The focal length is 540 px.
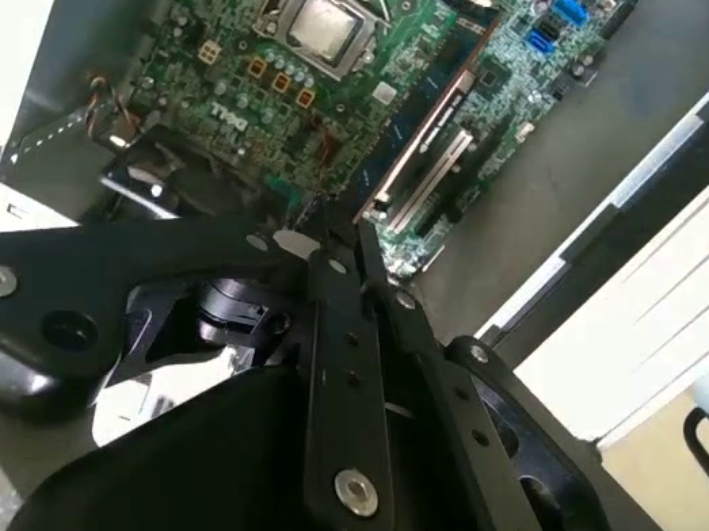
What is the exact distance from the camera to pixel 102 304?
0.239ft

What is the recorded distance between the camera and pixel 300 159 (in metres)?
0.381

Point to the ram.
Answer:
(430, 129)

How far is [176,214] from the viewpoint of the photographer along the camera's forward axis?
0.251m

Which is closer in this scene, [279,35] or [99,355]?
[99,355]

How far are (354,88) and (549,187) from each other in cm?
14.0

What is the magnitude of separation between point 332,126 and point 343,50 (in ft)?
0.168

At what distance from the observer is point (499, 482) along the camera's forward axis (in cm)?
7.5

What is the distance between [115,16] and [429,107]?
8.33 inches

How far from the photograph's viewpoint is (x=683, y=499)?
1501 mm

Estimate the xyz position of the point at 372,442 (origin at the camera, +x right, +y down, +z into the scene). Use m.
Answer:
(0.002, 0.024, 0.073)

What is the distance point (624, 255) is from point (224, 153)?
0.261 meters

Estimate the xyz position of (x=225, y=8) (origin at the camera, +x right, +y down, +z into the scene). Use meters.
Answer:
(-0.081, -0.162, 0.329)

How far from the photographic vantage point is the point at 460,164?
37.9cm

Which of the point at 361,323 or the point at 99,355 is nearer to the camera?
the point at 99,355

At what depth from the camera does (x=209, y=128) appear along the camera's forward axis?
14.46 inches

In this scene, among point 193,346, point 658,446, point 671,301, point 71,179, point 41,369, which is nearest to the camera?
point 41,369

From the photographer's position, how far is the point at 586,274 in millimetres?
251
